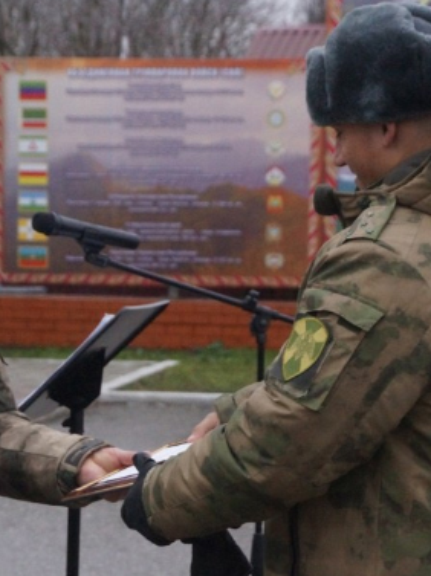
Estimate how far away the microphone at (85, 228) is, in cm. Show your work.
Edge pixels: (31, 220), (140, 242)
True size across the line of sight ≈ 35.1 cm
Size in the image = √((140 − 31)² + (242 − 220)²) = 111 px
Focal length ≈ 1240 px
Depth = focal length × true size ÷ size in the image = 1240 × 35.1 ÷ 111 = 392.1 cm
